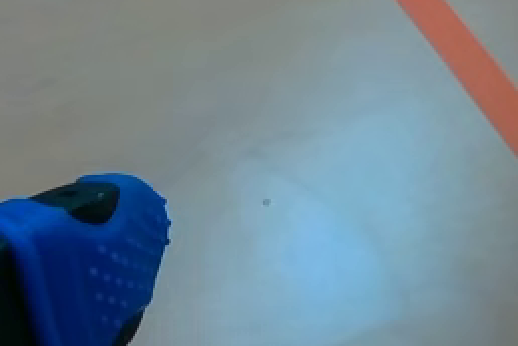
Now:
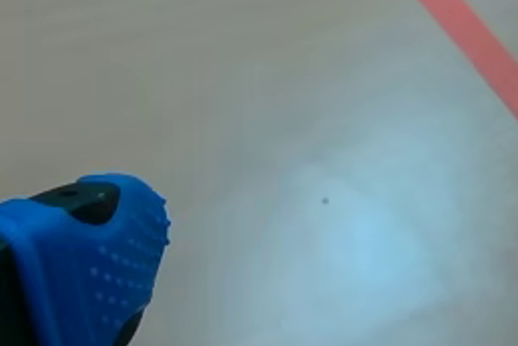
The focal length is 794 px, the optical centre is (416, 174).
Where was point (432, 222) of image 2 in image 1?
[389, 229]
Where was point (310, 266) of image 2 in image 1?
[251, 278]
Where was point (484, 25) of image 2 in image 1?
[453, 11]
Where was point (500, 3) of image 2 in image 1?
out of view
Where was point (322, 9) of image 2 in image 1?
out of view
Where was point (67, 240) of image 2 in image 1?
on the gripper
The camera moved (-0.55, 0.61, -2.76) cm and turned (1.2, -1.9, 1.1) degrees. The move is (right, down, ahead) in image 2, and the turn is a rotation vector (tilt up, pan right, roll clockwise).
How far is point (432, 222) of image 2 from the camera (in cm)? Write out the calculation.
Match in image 1: (389, 229)
Lens distortion: small
Without the rotation = (389, 229) rotated by (-1.2, 1.9, -1.1) degrees = (417, 246)
Shift in y = 246 − 222 = 24 px
Pixels from centre = 246 − 174 = 72 px
Depth = (focal length × move down − pixels from centre × move ahead) / shift = (794 × 0.61 − 72 × (-2.76)) / 24 = (484.34 − (-198.72)) / 24 = 683.06 / 24 = 28.5 cm
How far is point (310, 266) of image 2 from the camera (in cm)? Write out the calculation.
Match in image 1: (251, 278)
Lens distortion: small
Without the rotation = (251, 278) rotated by (-1.2, 1.9, -1.1) degrees = (280, 297)
Shift in y = 297 − 266 = 31 px
Pixels from centre = 297 − 174 = 123 px
Depth = (focal length × move down − pixels from centre × move ahead) / shift = (794 × 0.61 − 123 × (-2.76)) / 31 = (484.34 − (-339.48)) / 31 = 823.82 / 31 = 26.6 cm
